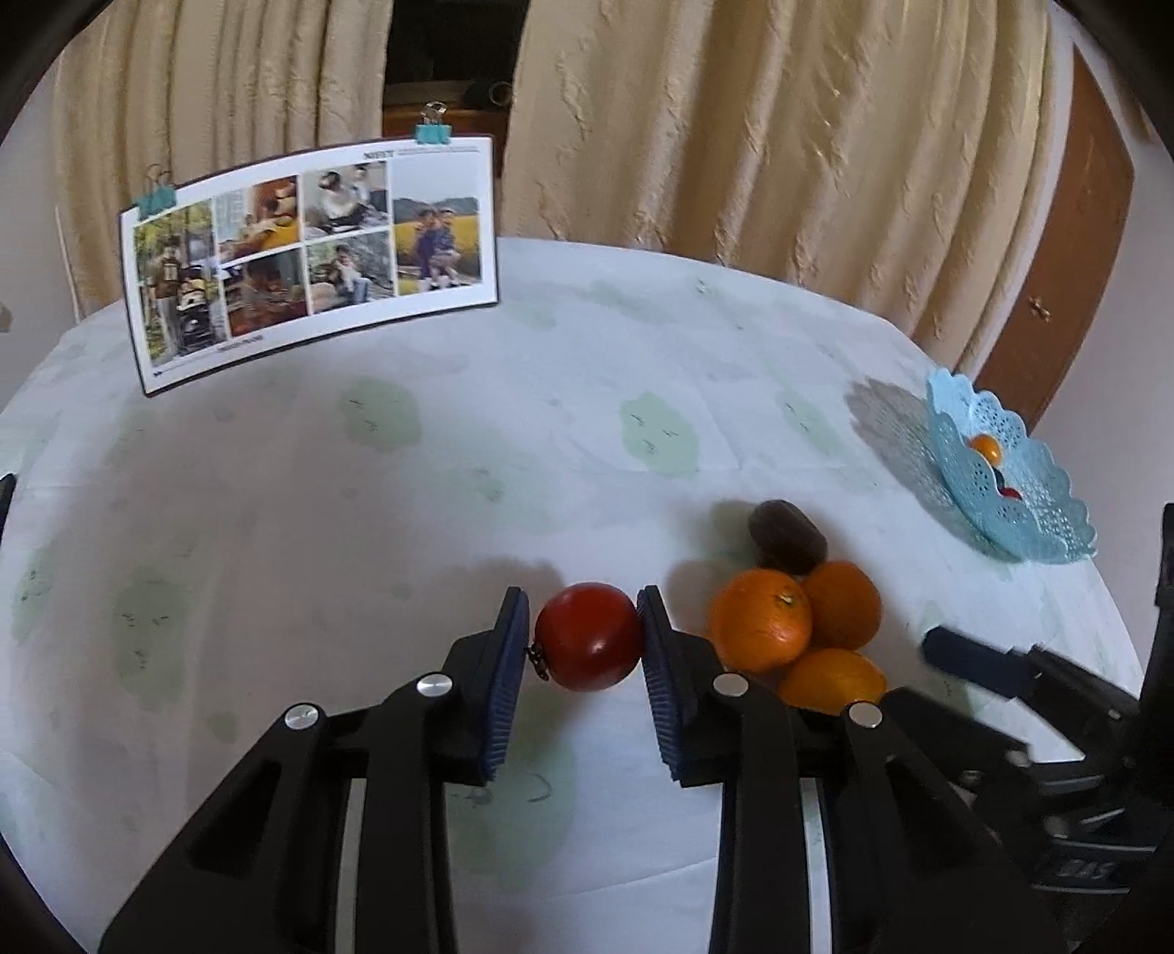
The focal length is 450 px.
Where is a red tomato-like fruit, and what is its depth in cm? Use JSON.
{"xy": [588, 637], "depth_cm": 10.5}
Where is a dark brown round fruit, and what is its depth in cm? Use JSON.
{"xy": [789, 541], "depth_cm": 17.1}
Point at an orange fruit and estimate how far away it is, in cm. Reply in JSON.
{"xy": [760, 621], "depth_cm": 13.7}
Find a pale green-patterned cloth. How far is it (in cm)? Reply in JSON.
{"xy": [238, 544], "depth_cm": 15.2}
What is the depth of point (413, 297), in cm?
29.5
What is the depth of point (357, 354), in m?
0.26
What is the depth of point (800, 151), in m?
0.51
